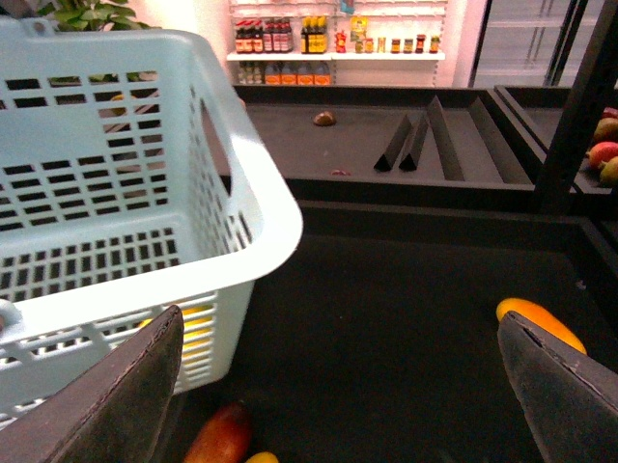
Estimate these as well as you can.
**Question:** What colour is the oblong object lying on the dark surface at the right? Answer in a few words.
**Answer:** Bright yellow-orange.

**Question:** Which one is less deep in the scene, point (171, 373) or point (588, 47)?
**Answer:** point (171, 373)

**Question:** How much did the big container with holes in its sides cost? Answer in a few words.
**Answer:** Can't tell from the photo.

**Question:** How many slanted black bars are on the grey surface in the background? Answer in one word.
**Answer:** Two

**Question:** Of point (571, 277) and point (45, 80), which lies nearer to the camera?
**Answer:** point (45, 80)

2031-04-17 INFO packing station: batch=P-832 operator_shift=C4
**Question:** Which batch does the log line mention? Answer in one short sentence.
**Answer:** The log line mentions batch P-832.

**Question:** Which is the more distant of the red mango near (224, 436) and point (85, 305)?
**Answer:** red mango near (224, 436)

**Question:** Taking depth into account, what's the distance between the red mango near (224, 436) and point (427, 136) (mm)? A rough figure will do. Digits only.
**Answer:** 1015

